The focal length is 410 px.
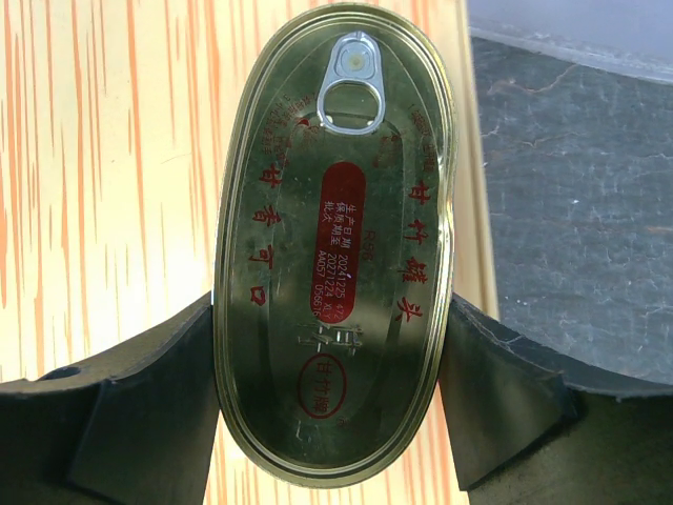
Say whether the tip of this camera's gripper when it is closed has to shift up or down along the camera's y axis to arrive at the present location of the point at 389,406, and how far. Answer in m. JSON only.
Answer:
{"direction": "down", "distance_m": 0.027}

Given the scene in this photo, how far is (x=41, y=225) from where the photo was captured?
21.0 cm

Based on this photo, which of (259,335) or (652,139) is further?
(652,139)

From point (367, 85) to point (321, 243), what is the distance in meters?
0.050

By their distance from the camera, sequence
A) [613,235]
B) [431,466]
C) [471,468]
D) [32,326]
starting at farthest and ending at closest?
1. [613,235]
2. [32,326]
3. [431,466]
4. [471,468]

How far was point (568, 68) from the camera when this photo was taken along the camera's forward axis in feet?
1.591

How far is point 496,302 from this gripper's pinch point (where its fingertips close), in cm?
8.3

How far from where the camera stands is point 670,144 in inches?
18.22

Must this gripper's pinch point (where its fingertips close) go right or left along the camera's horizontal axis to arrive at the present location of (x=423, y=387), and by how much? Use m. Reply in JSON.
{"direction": "right", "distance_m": 0.027}

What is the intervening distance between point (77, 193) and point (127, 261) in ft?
0.148

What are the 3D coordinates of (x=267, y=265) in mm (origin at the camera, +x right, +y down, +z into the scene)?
(-20, 4, 121)

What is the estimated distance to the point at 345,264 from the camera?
121 mm

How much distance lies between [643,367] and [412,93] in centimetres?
48.2

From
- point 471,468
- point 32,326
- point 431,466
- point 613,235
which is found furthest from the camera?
point 613,235

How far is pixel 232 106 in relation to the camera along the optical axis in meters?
0.204

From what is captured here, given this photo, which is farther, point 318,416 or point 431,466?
point 431,466

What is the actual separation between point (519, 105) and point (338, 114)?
44.6 centimetres

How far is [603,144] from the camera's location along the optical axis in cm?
47.2

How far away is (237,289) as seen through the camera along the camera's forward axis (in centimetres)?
12.1

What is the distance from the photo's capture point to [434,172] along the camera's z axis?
122mm

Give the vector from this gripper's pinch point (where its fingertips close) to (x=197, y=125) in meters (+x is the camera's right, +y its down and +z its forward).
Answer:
(-0.068, -0.081, 0.056)

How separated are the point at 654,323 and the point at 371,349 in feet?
1.565

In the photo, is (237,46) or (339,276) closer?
(339,276)

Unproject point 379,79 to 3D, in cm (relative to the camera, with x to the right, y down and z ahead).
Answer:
(1.3, -5.3, 12.5)

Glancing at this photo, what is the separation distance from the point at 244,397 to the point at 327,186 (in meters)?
0.066

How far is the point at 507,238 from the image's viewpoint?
1.564ft

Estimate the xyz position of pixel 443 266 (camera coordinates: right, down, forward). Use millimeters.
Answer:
(31, 4, 120)
